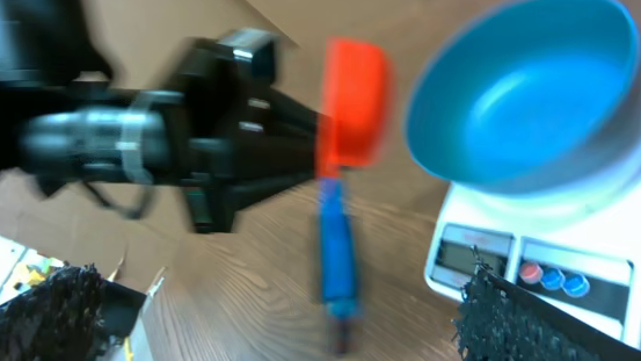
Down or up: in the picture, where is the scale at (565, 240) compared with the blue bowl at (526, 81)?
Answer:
Down
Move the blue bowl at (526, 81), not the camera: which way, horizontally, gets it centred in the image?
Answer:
Left
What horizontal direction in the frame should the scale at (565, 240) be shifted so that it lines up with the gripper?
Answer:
Left
